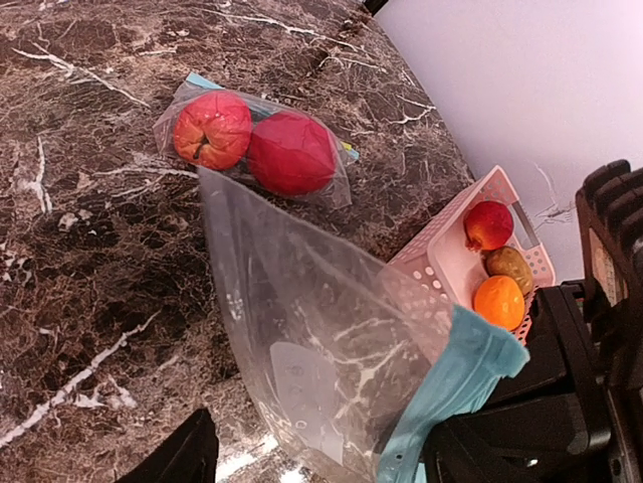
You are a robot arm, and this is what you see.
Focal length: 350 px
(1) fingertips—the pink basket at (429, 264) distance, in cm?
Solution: 22.5 cm
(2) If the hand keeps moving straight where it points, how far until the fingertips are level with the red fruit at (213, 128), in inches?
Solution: 7.6 in
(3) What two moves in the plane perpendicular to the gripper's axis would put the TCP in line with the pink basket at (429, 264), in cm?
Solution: right: 9.9 cm; down: 4.8 cm
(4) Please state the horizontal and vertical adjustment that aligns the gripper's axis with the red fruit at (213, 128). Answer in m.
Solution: left: 0.078 m; up: 0.067 m
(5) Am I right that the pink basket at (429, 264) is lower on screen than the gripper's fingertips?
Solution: no
